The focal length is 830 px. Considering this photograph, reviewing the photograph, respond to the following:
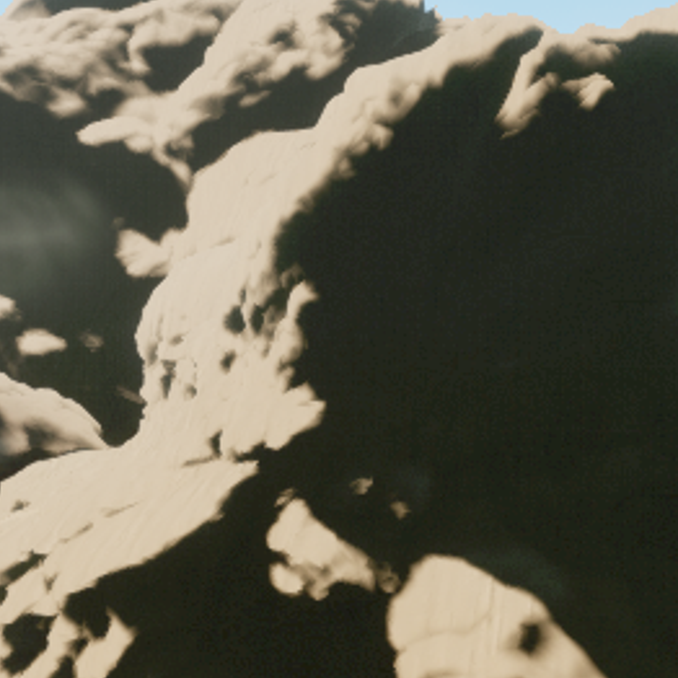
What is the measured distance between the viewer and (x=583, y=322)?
44.1 meters

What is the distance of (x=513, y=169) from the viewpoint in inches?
1528

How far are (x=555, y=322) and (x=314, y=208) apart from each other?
13.3m

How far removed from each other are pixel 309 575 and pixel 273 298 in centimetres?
1445

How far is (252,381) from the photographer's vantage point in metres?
45.3

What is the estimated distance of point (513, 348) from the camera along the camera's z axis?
45.0 m

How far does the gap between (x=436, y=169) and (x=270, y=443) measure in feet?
50.6

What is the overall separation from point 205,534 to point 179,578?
8.16 feet

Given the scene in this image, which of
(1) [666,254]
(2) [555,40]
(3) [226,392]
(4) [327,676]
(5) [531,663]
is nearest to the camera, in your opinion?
(5) [531,663]

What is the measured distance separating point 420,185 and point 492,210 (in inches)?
165

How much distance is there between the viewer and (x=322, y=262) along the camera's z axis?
4123 cm

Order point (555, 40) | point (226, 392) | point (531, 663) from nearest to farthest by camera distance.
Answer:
point (531, 663) → point (555, 40) → point (226, 392)

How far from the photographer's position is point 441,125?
40.9 m

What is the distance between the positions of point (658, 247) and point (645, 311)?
10.1 feet

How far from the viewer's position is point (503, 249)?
4024cm

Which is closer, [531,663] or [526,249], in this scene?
[531,663]

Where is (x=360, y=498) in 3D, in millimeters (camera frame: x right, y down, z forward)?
(749, 7584, 39750)

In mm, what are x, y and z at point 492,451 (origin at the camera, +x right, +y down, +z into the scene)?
(7445, 5859, 44448)

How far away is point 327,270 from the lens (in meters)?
40.8

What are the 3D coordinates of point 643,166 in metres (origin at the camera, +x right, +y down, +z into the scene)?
(13.14, -7.64, 40.85)

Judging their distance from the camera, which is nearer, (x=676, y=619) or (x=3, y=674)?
(x=676, y=619)

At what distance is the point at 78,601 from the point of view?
3888 centimetres

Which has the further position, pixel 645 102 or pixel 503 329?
pixel 503 329
